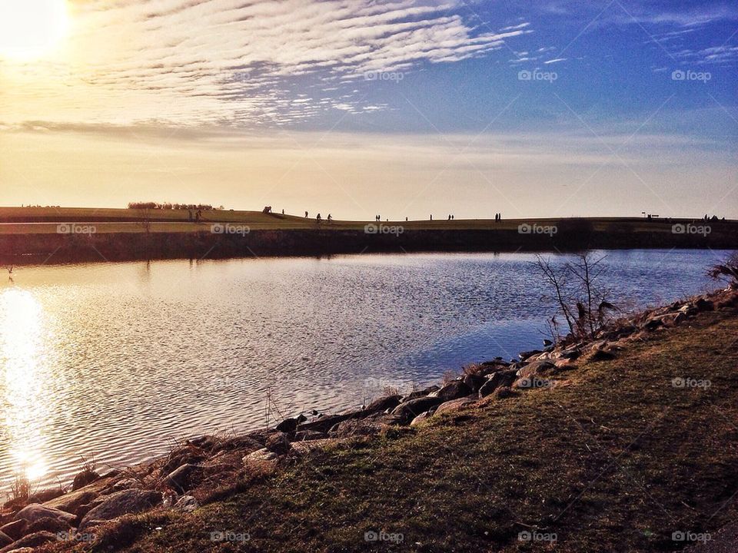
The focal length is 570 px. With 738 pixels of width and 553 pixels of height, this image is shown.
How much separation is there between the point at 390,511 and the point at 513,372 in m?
8.69

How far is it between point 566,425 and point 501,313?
2087cm

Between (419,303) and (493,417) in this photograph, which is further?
(419,303)

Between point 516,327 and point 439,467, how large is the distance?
19.6 m

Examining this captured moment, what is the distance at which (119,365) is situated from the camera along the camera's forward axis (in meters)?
21.0

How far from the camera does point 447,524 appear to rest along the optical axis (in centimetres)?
736

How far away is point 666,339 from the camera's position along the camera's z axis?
17.2m

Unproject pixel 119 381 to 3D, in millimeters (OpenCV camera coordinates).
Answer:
(-8292, 3488, 18969)

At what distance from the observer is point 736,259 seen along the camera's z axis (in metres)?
28.4

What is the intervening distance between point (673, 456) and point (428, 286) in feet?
107

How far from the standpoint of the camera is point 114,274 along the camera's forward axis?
48719 millimetres

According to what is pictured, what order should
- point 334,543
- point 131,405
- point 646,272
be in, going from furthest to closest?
point 646,272 > point 131,405 > point 334,543

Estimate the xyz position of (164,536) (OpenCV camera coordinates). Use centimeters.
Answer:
(-262, 334, 733)

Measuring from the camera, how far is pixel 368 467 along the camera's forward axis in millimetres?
8953

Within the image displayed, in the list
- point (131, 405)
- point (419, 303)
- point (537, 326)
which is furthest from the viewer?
point (419, 303)

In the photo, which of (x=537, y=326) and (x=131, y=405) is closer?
(x=131, y=405)

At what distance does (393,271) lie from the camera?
53000 mm

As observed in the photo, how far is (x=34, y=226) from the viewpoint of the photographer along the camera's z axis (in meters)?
72.9

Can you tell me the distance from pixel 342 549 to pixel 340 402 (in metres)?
9.60

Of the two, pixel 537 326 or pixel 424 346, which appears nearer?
pixel 424 346

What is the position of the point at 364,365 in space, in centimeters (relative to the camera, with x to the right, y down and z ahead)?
(-18, 320, 2058)

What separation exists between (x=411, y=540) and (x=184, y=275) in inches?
1798

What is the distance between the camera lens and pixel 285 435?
11438 mm
